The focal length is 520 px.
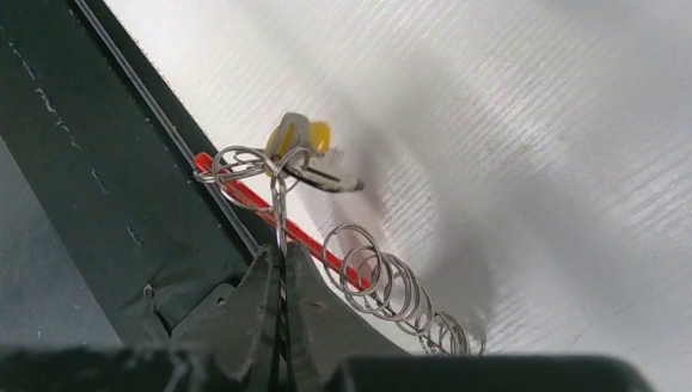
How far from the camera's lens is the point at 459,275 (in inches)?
9.95

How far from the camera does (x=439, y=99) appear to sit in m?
0.248

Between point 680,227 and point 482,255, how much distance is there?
0.250ft

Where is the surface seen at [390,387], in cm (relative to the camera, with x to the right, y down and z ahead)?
(0.3, 1.2, 3.2)

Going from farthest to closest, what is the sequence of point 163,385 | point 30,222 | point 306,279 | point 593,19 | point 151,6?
point 30,222
point 151,6
point 593,19
point 306,279
point 163,385

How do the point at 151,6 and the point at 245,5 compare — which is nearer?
the point at 245,5

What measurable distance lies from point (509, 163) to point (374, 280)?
0.085 m

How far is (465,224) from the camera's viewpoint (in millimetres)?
249

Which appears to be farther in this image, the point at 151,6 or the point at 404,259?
the point at 151,6

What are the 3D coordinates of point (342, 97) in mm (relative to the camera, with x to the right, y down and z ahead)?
(-3, -51, 268)

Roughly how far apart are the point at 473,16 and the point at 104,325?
0.254 metres

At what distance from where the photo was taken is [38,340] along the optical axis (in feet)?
0.949

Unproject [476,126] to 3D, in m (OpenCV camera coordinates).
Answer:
(0.058, -0.032, 0.243)

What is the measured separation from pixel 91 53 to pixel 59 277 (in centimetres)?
17.4

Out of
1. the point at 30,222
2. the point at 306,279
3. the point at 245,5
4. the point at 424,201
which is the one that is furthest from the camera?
the point at 30,222

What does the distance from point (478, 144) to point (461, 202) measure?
28 millimetres

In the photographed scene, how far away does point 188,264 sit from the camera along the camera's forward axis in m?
0.324

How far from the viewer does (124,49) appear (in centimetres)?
33.2

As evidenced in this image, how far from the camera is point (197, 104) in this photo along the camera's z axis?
12.05 inches

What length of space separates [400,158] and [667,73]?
111 millimetres

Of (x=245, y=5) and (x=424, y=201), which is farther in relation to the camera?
(x=245, y=5)

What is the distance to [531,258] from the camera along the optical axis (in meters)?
0.239

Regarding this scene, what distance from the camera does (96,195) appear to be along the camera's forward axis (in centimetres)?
35.2
